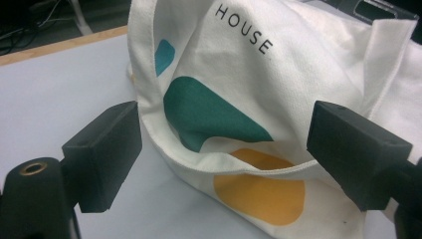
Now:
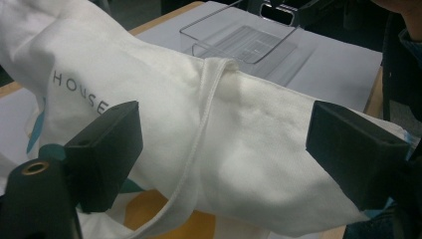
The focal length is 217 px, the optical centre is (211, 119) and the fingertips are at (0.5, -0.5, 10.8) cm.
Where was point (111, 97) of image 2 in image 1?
[275, 38]
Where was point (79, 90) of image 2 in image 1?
[240, 26]
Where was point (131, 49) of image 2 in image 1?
[287, 1]
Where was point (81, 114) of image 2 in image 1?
[231, 51]
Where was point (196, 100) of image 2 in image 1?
[350, 63]
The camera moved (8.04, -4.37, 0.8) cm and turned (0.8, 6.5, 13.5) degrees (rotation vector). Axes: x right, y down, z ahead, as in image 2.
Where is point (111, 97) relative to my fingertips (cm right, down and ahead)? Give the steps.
Same point in image 1: (275, 38)
Lens distortion: small
With the camera's turn undone = (275, 38) rotated by (-0.8, -6.5, -13.5) degrees = (229, 34)
Parallax in x = 229 − 111 = 118 px
Pixels from centre = 229 − 211 = 18 px
Depth = (focal length × move right − pixels from centre × move ahead) ÷ parallax = (217 × 8.04 − 18 × 0.8) ÷ 118 = (1744.68 − 14.4) ÷ 118 = 1730.28 ÷ 118 = 14.7 cm
Right of the camera = (x − centre x) × depth ÷ focal length = (111 − 211) × 14.7 ÷ 217 = -6.8 cm
Down from the camera = (y − centre y) × depth ÷ focal length = (97 − 119) × 14.7 ÷ 217 = -1.5 cm
Offset = (right, down, depth) − fingertips = (-6.8, -1.5, 14.7) − (0.5, -0.5, 10.8) = (-7.3, -1.0, 3.9) cm
Between the fingers? no
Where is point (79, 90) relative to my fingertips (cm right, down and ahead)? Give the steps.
Same point in image 1: (240, 26)
Lens distortion: small
With the camera's turn undone = (240, 26) rotated by (-0.8, -6.5, -13.5) degrees = (193, 29)
Parallax in x = 193 − 79 = 114 px
Pixels from centre = 193 − 211 = -18 px
Depth = (focal length × move right − pixels from centre × move ahead) ÷ parallax = (217 × 8.04 − (-18) × 0.8) ÷ 114 = (1744.68 − (-14.4)) ÷ 114 = 1759.08 ÷ 114 = 15.4 cm
Right of the camera = (x − centre x) × depth ÷ focal length = (79 − 211) × 15.4 ÷ 217 = -9.4 cm
Down from the camera = (y − centre y) × depth ÷ focal length = (90 − 119) × 15.4 ÷ 217 = -2.1 cm
Offset = (right, down, depth) − fingertips = (-9.4, -2.1, 15.4) − (0.5, -0.5, 10.8) = (-9.9, -1.6, 4.6) cm
Between the fingers? no
